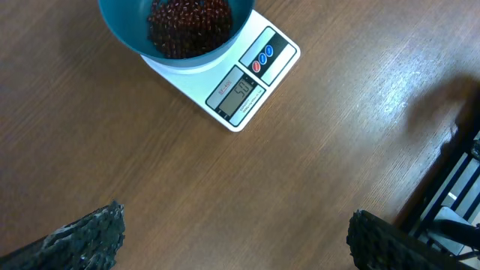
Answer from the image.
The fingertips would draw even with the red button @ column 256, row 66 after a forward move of 27 centimetres.
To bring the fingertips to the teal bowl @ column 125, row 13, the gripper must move 14 centimetres to the left, 8 centimetres up and 25 centimetres forward.
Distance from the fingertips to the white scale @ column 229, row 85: 26 centimetres.
